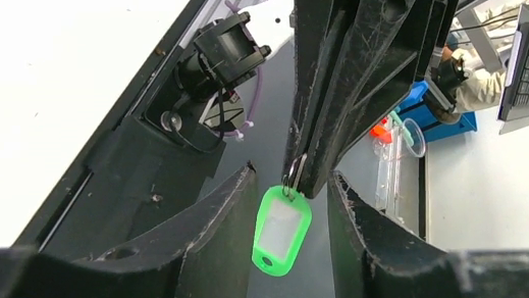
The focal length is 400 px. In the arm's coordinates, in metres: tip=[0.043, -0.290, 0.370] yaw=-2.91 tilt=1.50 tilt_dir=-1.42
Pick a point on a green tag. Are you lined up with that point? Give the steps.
Green tag: pixel (283, 219)
Where the gripper would land if lowered straight down: (8, 294)
Offset right in the picture ≈ 0.013 m
Offset up in the picture ≈ -0.008 m (measured in the arm's xy plane; from this camera angle, the point appears above the landing spot)
Picture right, in the arm's axes = (cos(yaw), sin(yaw)) = (cos(-2.91), sin(-2.91)) = (-0.973, -0.230)
Picture up, in the arm's axes = (-sin(yaw), cos(yaw)) = (0.230, -0.973)
Move = offset right × picture right + offset up × picture up = 0.013 × (-0.973, -0.230) + (-0.008) × (0.230, -0.973) = (-0.014, 0.005) m
Target = tip + move = (0.043, -0.290) + (-0.014, 0.005) = (0.029, -0.285) m
Distance to move = √((-0.014)² + 0.005²) = 0.015 m
Lined up (within 0.02 m)? 0.015 < 0.02, so yes
